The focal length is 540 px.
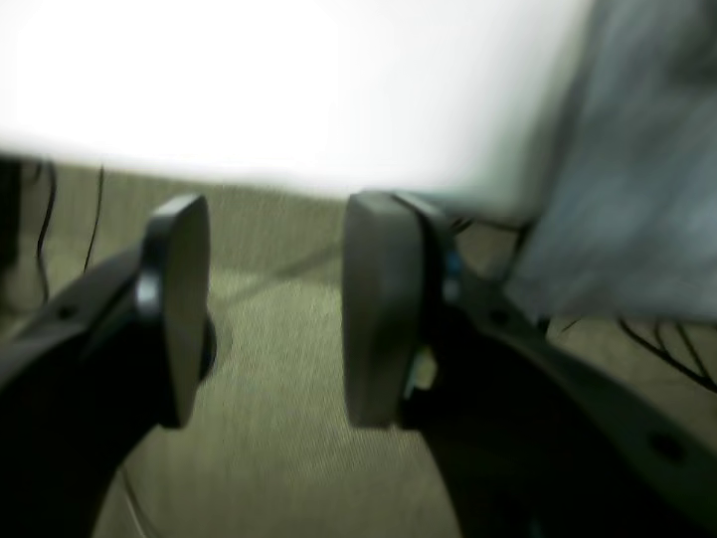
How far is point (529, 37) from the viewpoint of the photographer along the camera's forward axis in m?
0.150

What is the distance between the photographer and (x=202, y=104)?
15.7 centimetres

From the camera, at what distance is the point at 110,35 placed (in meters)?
0.150

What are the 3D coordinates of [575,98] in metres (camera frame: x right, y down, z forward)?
(0.059, -0.047, 0.155)

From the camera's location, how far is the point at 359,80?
154mm

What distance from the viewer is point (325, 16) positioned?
0.488ft

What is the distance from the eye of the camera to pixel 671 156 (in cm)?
16.0

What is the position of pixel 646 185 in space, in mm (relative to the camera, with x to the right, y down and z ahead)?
(81, -24, 163)

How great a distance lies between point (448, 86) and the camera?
15.5cm

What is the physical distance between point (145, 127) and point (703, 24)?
0.155m

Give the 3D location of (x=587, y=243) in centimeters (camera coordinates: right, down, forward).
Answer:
(6.7, -0.8, 17.0)

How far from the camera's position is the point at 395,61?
153 mm

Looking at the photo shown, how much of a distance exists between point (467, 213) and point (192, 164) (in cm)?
8.6

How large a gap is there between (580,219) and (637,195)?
0.016 metres

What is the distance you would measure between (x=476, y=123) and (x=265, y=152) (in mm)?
62

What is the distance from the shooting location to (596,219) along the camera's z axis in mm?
167

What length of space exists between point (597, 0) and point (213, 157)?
11.3cm

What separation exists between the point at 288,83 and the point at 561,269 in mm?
100
